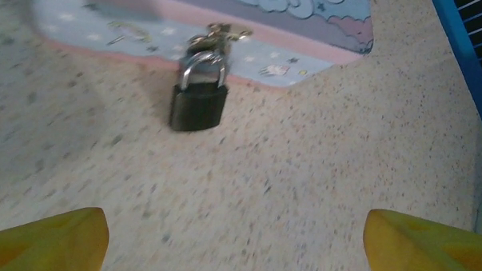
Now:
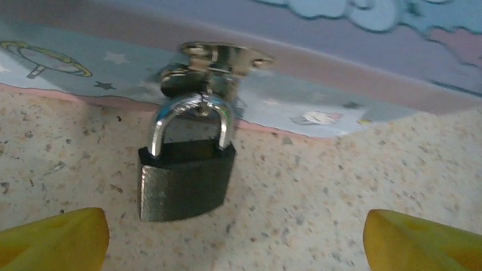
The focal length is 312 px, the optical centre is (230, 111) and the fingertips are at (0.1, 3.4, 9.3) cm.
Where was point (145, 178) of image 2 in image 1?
[177, 102]
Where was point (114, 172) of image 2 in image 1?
[152, 105]
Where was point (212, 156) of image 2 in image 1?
[214, 91]
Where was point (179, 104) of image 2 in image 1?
[199, 57]
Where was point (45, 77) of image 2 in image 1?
[120, 43]
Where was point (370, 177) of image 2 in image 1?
[310, 114]
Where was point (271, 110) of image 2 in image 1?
[247, 66]
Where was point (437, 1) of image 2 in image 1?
[335, 2]
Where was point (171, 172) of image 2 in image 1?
[193, 98]
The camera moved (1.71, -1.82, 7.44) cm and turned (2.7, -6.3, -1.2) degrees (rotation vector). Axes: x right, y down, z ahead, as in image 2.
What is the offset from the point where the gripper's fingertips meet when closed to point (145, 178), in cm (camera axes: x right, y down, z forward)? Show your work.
In image 1: (177, 102)
Lens distortion: small
With the camera's turn undone = (177, 102) rotated by (-2.7, 6.3, 1.2) degrees = (212, 116)
Parallax in x = 212 - 145 = 67 px
Pixels from centre = 212 - 230 = -18 px
Depth = (focal length · move right - pixels from centre · move ahead) / parallax = (312 · 1.71 - (-18) · 7.44) / 67 = (533.52 - (-133.92)) / 67 = 667.44 / 67 = 10.0 cm
Right of the camera = (x - centre x) · depth / focal length = (145 - 230) · 10.0 / 312 = -2.7 cm
Down from the camera = (y - centre y) · depth / focal length = (178 - 111) · 10.0 / 312 = 2.1 cm
From the fingertips = (right, down, depth) - fingertips = (-2.7, 2.1, 10.0) - (0.1, 3.4, 9.3) = (-2.8, -1.3, 0.7) cm
Is that point where the fingertips would close? maybe
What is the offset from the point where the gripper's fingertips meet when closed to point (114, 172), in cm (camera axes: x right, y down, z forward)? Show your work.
In image 1: (152, 105)
Lens distortion: small
With the camera's turn undone = (152, 105) rotated by (-2.7, 6.3, 1.2) degrees = (188, 118)
Parallax in x = 188 - 114 = 74 px
Pixels from centre = 188 - 230 = -42 px
Depth = (focal length · move right - pixels from centre · move ahead) / parallax = (312 · 1.71 - (-42) · 7.44) / 74 = (533.52 - (-312.48)) / 74 = 846 / 74 = 11.4 cm
Right of the camera = (x - centre x) · depth / focal length = (114 - 230) · 11.4 / 312 = -4.2 cm
Down from the camera = (y - centre y) · depth / focal length = (172 - 111) · 11.4 / 312 = 2.2 cm
From the fingertips = (right, down, depth) - fingertips = (-4.2, 2.2, 11.4) - (0.1, 3.4, 9.3) = (-4.3, -1.2, 2.1) cm
Is that point where the fingertips would close? no
